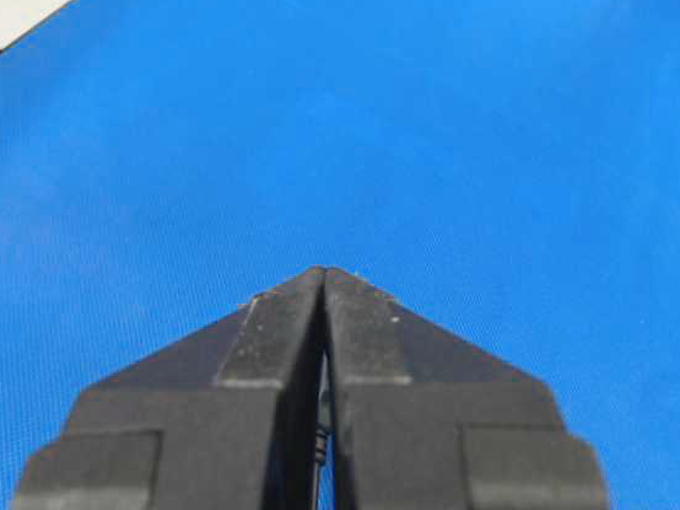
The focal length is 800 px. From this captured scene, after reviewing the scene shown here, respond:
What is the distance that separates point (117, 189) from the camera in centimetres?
29.3

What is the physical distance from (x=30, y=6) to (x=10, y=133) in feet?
0.470

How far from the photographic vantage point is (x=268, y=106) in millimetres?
334

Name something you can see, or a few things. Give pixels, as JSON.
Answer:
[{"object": "wire", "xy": [322, 443]}]

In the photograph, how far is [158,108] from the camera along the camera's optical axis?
1.056 feet

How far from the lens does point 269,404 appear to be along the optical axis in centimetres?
8.9

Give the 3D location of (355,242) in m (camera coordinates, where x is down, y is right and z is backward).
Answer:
(-0.005, 0.006, -0.298)

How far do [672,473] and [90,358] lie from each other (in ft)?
0.630

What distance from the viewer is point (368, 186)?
0.316m

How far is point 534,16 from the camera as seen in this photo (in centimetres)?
42.1

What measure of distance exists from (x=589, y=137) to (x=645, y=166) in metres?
0.028

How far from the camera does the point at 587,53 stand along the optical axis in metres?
0.410

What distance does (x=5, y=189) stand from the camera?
28.3cm

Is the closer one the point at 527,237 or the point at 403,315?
the point at 403,315

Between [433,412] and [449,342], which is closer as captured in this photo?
[433,412]

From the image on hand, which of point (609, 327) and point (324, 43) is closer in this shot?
point (609, 327)

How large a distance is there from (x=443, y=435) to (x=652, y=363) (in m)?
0.234

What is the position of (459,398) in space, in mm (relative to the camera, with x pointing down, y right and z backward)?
(16, 13, -89)
